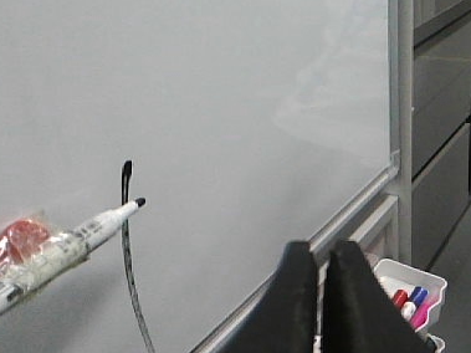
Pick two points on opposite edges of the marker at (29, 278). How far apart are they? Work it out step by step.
True span ≈ 1.6 cm
Endpoints: (19, 263), (37, 289)
Span in pixels = sqrt((37 - 19)^2 + (289 - 263)^2) = 32 px
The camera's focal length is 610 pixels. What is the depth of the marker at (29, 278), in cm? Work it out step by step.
Depth = focal length * true span / span in pixels = 610 * 1.6 / 32 = 30.5 cm
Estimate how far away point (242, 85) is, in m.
0.44
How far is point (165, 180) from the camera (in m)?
0.38
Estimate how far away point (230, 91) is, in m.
0.42
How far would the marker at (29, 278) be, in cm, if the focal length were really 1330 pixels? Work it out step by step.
Depth = focal length * true span / span in pixels = 1330 * 1.6 / 32 = 66.5 cm
